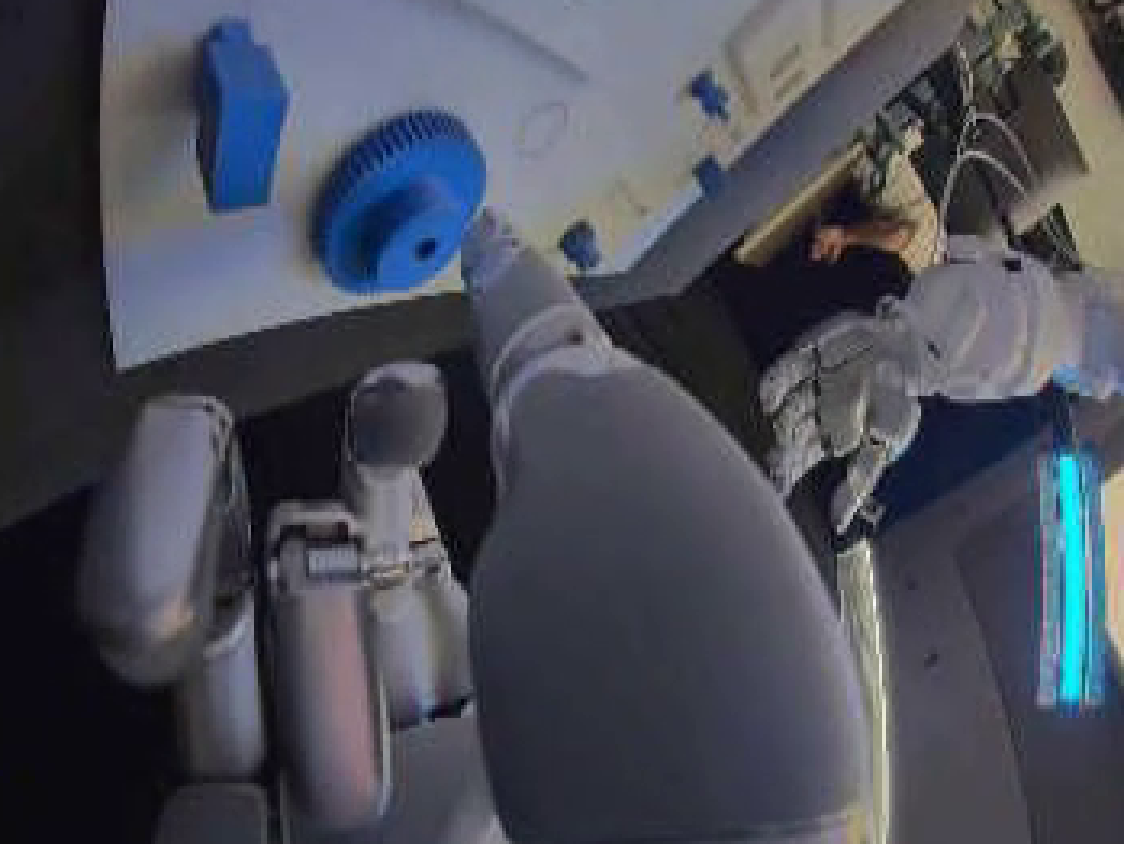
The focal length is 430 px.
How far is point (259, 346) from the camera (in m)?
0.166
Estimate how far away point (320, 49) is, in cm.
7.7
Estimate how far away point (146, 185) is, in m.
0.074
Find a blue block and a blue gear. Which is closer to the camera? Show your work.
Blue block: at (239, 91), depth ≈ 5.3 cm
Blue gear: at (397, 204), depth ≈ 11.7 cm
Comparison: 5.3 < 11.7
Answer: blue block
